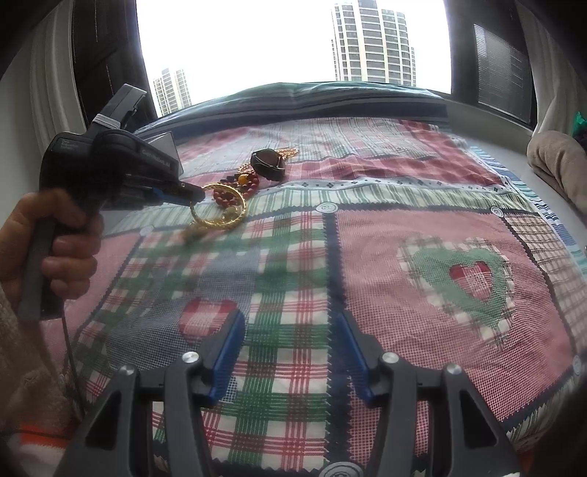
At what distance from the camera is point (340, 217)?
0.227 m

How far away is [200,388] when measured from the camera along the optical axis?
6.4 centimetres

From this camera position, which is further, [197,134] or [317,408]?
[197,134]

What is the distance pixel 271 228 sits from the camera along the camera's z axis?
9.02 inches

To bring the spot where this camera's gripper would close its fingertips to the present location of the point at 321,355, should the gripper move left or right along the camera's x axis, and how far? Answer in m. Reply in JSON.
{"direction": "right", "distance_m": 0.019}

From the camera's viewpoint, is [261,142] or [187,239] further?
[261,142]

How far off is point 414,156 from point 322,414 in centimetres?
42.1

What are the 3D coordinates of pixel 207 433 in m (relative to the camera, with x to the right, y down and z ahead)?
(-0.048, 0.105, 0.094)

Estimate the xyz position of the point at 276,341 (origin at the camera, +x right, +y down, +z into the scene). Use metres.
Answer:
(-0.009, 0.058, 0.140)

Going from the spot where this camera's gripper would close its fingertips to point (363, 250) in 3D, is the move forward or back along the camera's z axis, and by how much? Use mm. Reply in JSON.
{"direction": "forward", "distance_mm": 59}

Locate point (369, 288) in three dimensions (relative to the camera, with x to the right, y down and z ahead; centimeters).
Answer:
(5.9, 2.6, 15.8)

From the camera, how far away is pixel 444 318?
0.126 m

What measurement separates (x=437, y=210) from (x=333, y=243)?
0.468 ft

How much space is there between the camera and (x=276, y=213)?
0.248 m

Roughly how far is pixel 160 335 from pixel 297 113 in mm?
669

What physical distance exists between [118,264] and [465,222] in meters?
0.425

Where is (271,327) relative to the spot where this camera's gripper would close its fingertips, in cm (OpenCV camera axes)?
(-1.4, 1.4, 1.9)

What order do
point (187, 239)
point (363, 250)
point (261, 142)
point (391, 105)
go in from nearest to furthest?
point (363, 250) → point (187, 239) → point (261, 142) → point (391, 105)

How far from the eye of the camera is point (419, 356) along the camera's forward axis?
113 millimetres

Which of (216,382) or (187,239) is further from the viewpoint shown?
(187,239)

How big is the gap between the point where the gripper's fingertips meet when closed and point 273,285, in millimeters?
50

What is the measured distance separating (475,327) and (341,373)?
4.05 inches

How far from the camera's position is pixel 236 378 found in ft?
0.407

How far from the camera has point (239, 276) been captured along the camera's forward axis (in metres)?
0.188

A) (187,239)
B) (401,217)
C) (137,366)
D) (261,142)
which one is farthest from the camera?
(261,142)

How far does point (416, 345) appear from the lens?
118 millimetres

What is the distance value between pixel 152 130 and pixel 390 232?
2.850ft
